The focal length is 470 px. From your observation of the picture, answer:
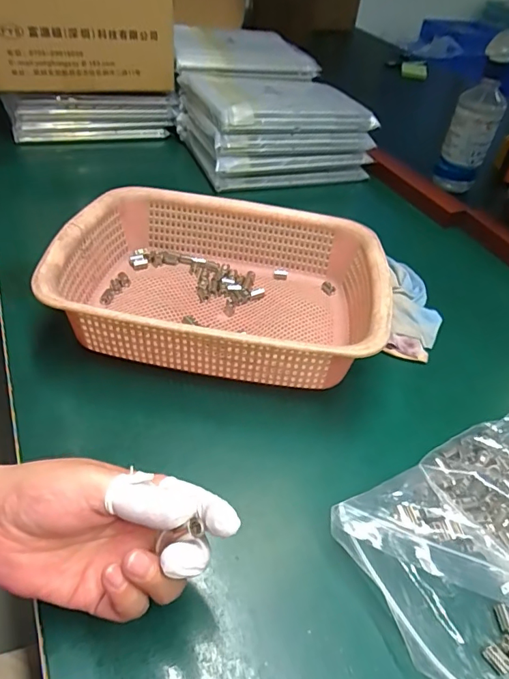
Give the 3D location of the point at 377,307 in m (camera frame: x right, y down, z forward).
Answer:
(0.104, -0.027, 0.398)

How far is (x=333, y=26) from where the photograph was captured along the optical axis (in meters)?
1.380

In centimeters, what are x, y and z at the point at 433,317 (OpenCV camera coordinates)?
(19.3, -2.3, 50.5)

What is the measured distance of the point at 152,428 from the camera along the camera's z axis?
374 mm

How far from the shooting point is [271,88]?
74.3 centimetres

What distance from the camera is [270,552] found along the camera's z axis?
0.311 metres

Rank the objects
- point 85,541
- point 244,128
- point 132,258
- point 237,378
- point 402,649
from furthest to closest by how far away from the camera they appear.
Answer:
point 244,128
point 132,258
point 237,378
point 402,649
point 85,541

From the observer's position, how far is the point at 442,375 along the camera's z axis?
1.529 feet

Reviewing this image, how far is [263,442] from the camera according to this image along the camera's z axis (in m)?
0.369

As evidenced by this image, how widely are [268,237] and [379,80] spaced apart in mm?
1686

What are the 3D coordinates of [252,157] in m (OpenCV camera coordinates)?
(-0.002, -0.263, 0.680)

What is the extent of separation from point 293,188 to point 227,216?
0.259 meters

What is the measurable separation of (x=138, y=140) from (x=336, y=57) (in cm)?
111.4

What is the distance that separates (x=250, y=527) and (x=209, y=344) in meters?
0.137

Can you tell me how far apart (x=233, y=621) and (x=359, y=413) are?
0.197 m

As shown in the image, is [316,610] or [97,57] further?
[97,57]

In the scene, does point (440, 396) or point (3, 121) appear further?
point (3, 121)

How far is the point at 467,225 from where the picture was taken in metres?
0.669

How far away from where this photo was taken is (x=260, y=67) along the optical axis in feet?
2.482

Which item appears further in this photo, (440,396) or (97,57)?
(97,57)

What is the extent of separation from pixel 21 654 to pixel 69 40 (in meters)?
0.731

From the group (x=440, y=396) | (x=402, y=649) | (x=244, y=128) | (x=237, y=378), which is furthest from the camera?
(x=244, y=128)

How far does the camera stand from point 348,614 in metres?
0.288
